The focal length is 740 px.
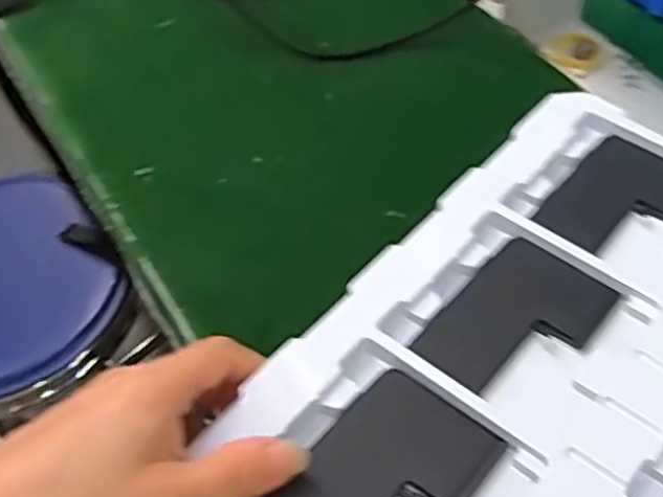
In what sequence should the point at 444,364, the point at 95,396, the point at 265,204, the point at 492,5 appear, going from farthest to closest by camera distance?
the point at 492,5 → the point at 265,204 → the point at 444,364 → the point at 95,396

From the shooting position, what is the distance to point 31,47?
1.967ft

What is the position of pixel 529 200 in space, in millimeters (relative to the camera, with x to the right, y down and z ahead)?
(106, -26, 388)

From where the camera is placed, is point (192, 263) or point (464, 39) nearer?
point (192, 263)

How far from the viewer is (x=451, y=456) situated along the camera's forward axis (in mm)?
302

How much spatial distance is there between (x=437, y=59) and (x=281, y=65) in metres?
0.107

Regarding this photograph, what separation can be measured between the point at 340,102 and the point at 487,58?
0.106 meters

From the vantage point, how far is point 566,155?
1.335 feet

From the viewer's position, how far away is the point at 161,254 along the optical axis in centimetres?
45.9

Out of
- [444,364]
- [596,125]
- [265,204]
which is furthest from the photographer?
[265,204]

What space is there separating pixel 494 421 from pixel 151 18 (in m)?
0.416

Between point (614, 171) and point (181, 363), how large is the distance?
25.4 cm

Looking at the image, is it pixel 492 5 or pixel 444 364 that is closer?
pixel 444 364

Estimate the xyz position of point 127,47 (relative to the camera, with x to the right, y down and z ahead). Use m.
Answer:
(-0.140, -0.141, 0.570)

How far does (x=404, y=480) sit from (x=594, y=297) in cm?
13.2

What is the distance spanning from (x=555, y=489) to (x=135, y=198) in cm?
32.1

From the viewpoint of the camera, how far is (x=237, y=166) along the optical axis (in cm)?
49.4

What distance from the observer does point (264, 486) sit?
0.950 feet

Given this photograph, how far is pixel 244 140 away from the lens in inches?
19.69

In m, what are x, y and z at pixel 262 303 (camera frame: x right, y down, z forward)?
(-0.039, 0.034, 0.451)

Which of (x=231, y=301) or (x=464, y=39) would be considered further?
(x=464, y=39)

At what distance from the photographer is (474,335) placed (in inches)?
13.45

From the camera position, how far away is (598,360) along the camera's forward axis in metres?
0.322
